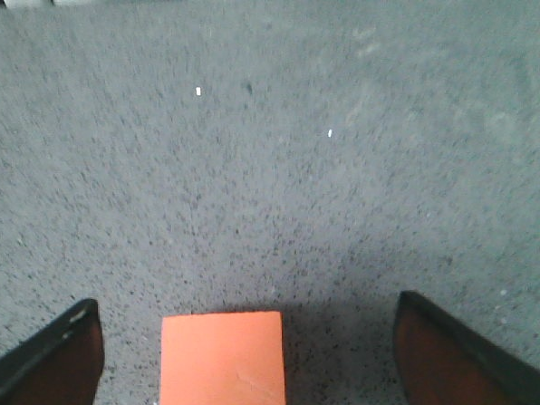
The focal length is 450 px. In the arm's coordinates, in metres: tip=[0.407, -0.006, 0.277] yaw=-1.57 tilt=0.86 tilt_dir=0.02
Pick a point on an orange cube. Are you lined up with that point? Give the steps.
Orange cube: pixel (223, 362)
Where the gripper would land if lowered straight down: (264, 383)
Gap right in the picture ≈ -0.020 m
Gap up in the picture ≈ 0.010 m
Picture right, in the arm's axes = (cos(yaw), sin(yaw)) = (cos(-1.57), sin(-1.57)) = (0.001, -1.000)
Picture up, in the arm's axes = (-sin(yaw), cos(yaw)) = (1.000, 0.001)
Move = gap right × picture right + gap up × picture up = -0.020 × (0.001, -1.000) + 0.010 × (1.000, 0.001) = (0.010, 0.020) m
Goal = tip + move = (0.407, -0.006) + (0.010, 0.020) = (0.417, 0.014) m
Length of the move = √(0.010² + 0.020²) = 0.022 m
Lined up (within 0.02 m)? 0.022 ≥ 0.02, so no
